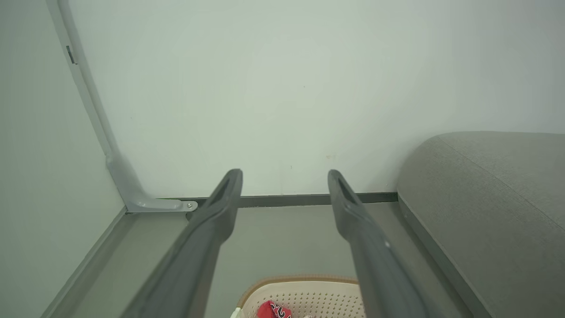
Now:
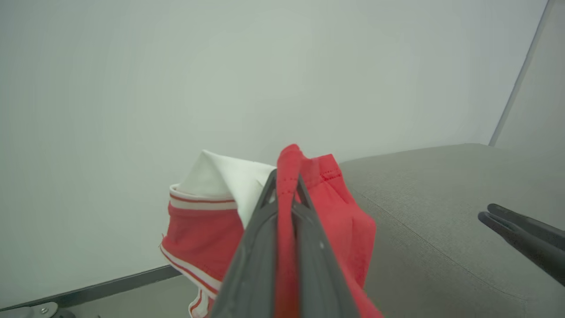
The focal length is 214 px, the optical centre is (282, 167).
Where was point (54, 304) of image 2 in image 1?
[196, 203]
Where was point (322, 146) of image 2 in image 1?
[438, 110]
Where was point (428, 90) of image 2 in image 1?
out of view
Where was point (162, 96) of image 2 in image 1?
[295, 45]
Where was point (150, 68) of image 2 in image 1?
[290, 19]
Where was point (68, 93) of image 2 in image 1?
[228, 40]
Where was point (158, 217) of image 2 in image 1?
[272, 154]
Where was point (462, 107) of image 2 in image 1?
out of view
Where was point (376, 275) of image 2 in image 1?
[476, 247]
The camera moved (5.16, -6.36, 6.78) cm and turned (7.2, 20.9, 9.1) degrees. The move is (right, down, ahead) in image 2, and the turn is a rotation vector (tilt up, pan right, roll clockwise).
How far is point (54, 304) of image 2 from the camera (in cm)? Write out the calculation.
In image 1: (196, 203)
Lens distortion: too large to triangulate
Estimated depth ≈ 44.7 cm
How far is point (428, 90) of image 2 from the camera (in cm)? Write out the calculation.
In image 1: out of view, so can't triangulate
Estimated depth ≈ 84.6 cm
